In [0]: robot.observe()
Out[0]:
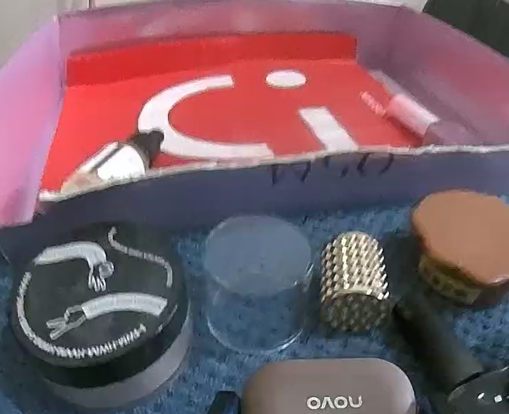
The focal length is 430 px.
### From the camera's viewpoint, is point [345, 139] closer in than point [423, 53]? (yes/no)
yes

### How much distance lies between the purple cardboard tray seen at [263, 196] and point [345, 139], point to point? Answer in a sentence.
The Euclidean distance from the purple cardboard tray seen at [263, 196] to point [345, 139] measures 10.4 cm.

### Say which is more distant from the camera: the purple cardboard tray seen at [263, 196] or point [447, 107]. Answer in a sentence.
Of the purple cardboard tray seen at [263, 196] and point [447, 107], the more remote from the camera is point [447, 107].

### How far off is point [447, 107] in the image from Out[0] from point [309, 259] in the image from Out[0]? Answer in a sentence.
Point [447, 107] in the image from Out[0] lies at a distance from point [309, 259] in the image from Out[0] of about 25.0 cm.

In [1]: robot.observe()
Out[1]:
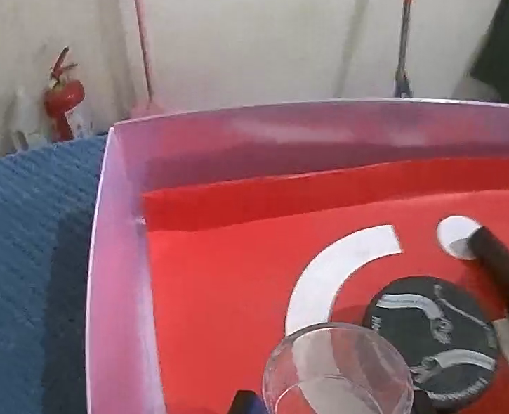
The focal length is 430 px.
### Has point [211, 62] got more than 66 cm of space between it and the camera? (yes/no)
yes

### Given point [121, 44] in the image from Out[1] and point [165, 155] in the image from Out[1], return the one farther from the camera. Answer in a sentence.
Checking point [121, 44] in the image from Out[1] against point [165, 155] in the image from Out[1], the farther from the camera turns out to be point [121, 44] in the image from Out[1].

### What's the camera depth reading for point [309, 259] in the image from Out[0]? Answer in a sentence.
In camera coordinates, point [309, 259] in the image from Out[0] has a depth of 14.3 cm.

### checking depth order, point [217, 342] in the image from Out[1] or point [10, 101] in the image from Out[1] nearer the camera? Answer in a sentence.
Of point [217, 342] in the image from Out[1] and point [10, 101] in the image from Out[1], the shallower in depth is point [217, 342] in the image from Out[1].

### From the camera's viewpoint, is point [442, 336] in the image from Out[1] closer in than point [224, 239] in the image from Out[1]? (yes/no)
yes

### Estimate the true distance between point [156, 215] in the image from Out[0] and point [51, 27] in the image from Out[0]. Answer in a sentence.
The direct distance between point [156, 215] in the image from Out[0] and point [51, 27] in the image from Out[0] works out to 21.8 cm.

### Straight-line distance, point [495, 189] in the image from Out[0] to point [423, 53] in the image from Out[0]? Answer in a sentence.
Point [423, 53] in the image from Out[0] lies at a distance from point [495, 189] in the image from Out[0] of about 17.2 cm.

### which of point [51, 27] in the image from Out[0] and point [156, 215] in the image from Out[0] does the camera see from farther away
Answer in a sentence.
Of point [51, 27] in the image from Out[0] and point [156, 215] in the image from Out[0], the more remote from the camera is point [51, 27] in the image from Out[0].

